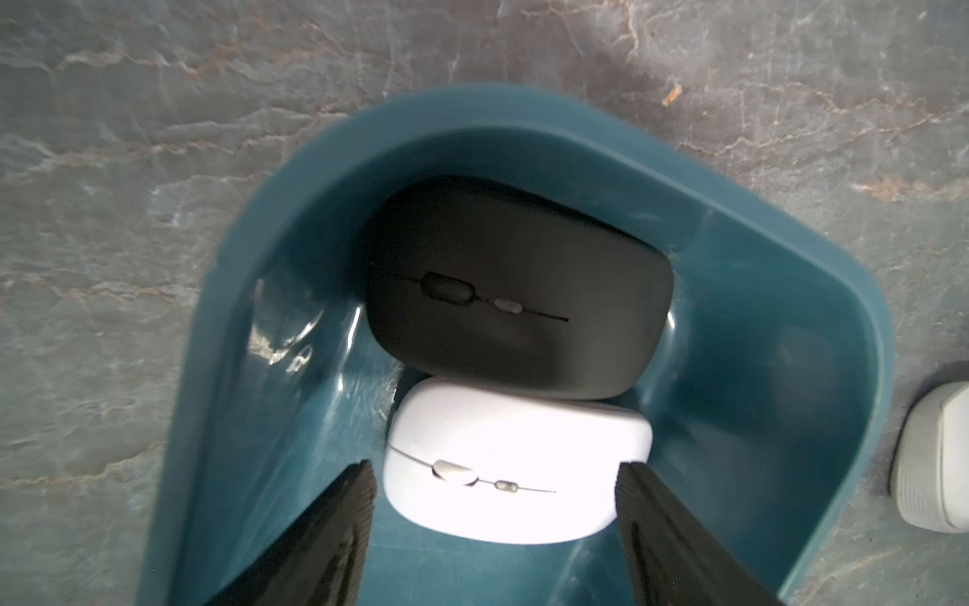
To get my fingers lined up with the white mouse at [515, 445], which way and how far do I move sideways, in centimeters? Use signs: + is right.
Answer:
1
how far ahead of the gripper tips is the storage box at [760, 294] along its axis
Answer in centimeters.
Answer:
3
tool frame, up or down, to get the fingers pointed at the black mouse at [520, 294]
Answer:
up
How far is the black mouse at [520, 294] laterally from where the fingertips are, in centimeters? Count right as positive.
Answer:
1
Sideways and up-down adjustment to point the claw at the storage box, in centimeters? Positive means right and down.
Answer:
8, -4
